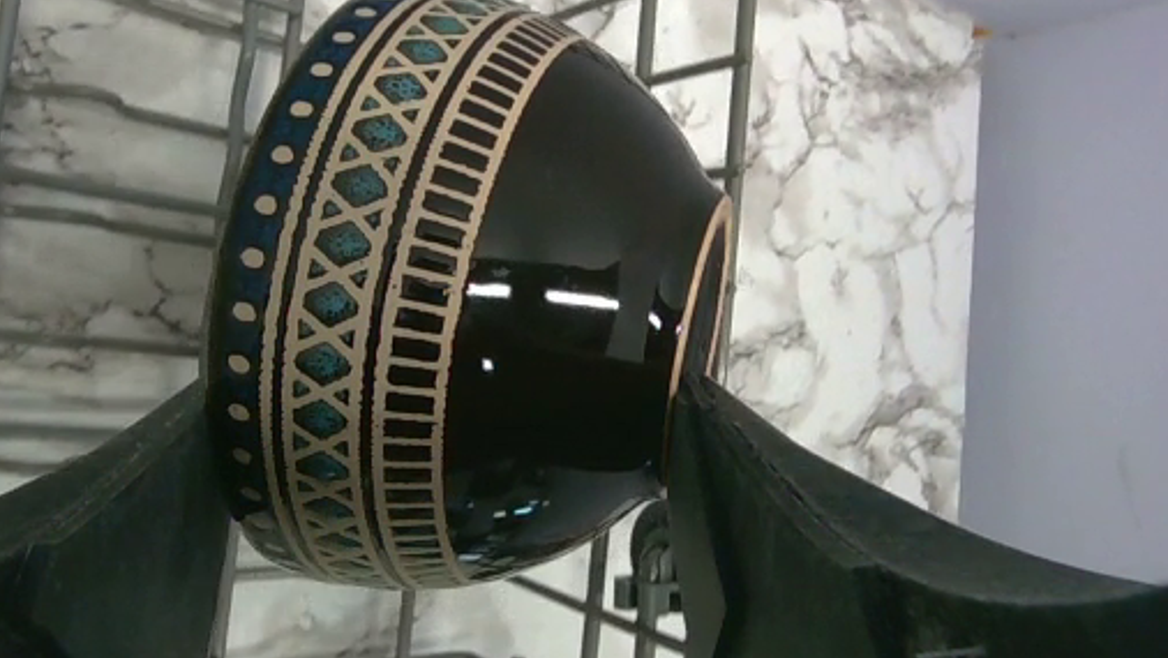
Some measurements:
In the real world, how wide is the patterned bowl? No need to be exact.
About 7 cm.
